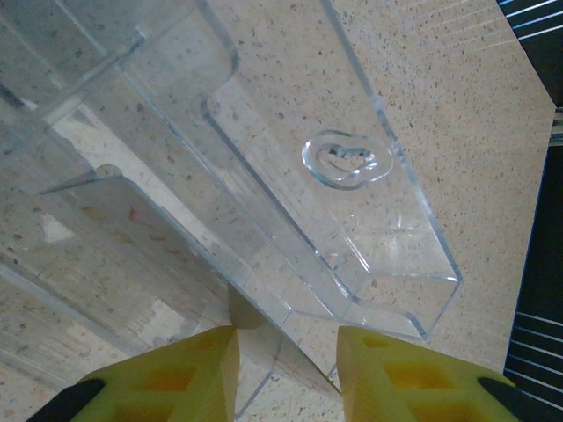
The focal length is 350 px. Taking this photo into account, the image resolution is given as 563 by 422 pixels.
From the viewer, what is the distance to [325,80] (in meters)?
0.194

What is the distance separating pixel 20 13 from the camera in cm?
11.0

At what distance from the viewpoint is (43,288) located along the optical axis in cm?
12.1

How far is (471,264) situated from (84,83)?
346 millimetres

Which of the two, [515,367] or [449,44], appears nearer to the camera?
[449,44]

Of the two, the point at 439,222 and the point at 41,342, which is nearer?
the point at 41,342

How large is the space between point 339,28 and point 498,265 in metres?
0.318

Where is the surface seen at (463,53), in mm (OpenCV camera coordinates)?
(152, -136, 288)

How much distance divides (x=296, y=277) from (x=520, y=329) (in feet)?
1.332

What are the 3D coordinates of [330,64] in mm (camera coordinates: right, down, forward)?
(27, -85, 195)

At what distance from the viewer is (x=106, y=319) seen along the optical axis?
13.5 cm

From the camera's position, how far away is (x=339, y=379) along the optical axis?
3.51 inches

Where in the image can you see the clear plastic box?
[369, 229]

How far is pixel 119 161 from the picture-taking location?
132 millimetres

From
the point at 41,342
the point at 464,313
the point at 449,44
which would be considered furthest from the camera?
the point at 464,313

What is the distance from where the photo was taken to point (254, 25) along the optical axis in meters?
0.163

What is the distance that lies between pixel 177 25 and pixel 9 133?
0.075m

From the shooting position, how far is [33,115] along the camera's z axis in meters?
0.114
